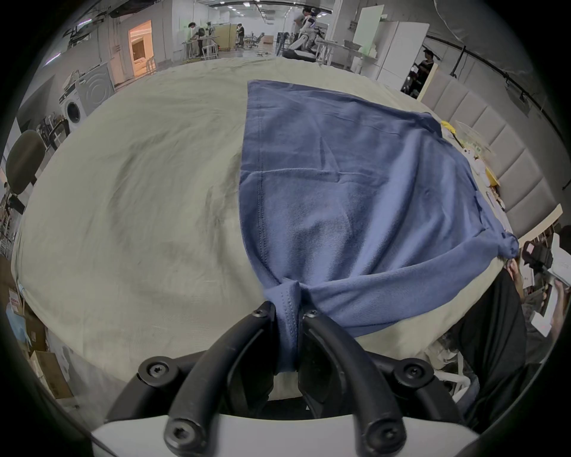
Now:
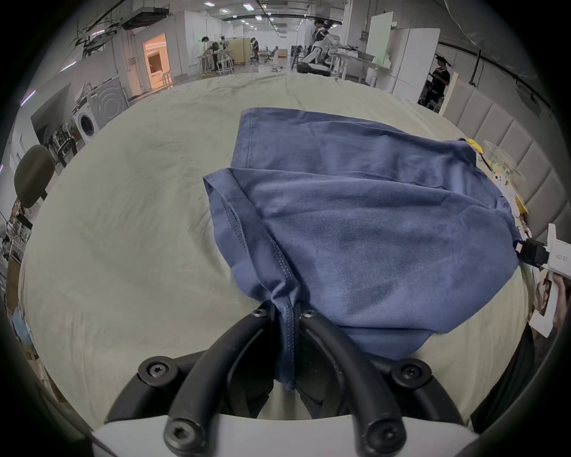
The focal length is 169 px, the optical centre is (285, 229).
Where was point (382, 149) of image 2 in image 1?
[349, 107]
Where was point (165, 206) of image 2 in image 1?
[203, 125]
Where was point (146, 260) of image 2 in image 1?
[192, 149]
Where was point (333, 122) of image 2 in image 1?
[314, 91]
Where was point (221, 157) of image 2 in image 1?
[239, 104]
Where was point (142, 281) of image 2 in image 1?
[188, 159]
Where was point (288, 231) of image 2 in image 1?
[288, 137]
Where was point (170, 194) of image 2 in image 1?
[206, 120]
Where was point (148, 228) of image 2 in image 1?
[191, 136]
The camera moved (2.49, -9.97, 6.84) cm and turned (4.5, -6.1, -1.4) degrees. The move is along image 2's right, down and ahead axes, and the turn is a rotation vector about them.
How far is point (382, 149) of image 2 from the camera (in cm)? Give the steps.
Match in image 1: (349, 107)
Lens distortion: too large to triangulate
Depth ≈ 18.7 cm
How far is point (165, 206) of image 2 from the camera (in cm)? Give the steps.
Match in image 1: (203, 125)
Lens distortion: too large to triangulate
Depth ≈ 12.5 cm
